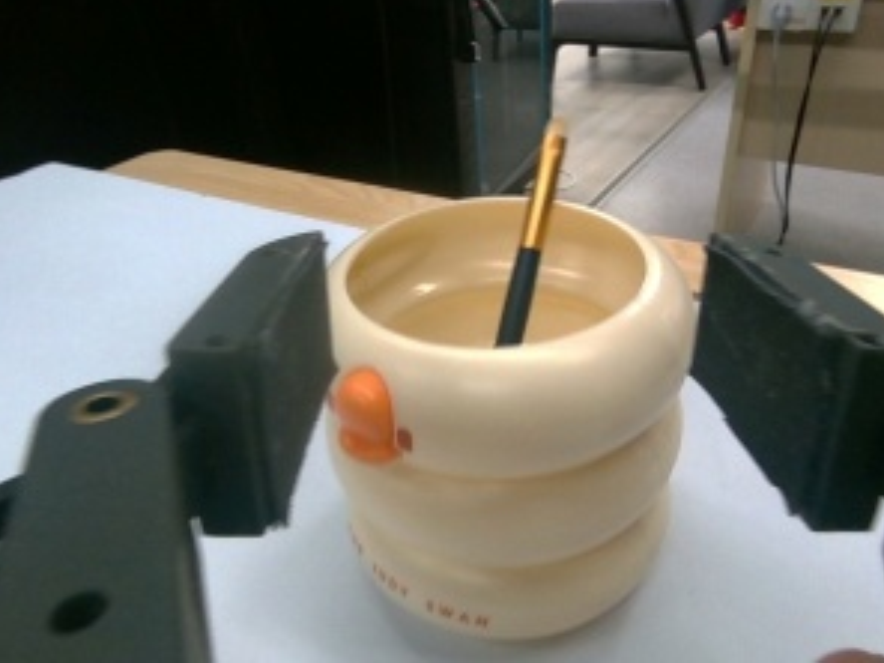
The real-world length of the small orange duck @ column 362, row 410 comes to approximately 20 millimeters.
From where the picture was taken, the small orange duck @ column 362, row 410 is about 138 millimeters away.
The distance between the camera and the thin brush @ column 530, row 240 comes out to 188 millimeters.
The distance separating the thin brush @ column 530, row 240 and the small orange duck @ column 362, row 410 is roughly 76 millimeters.
